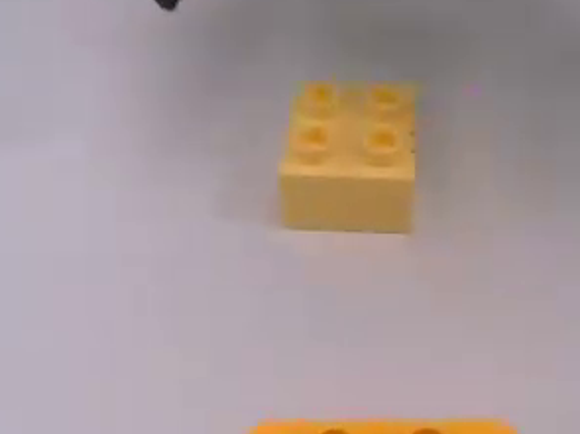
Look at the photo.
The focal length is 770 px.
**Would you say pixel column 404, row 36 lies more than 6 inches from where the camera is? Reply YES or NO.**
YES

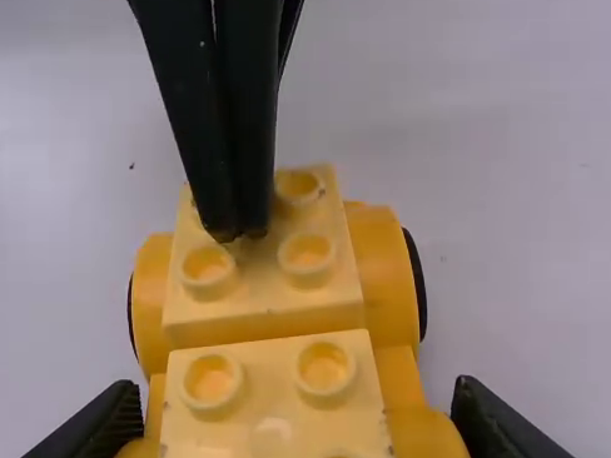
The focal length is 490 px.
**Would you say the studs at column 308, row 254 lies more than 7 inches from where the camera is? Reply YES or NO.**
NO

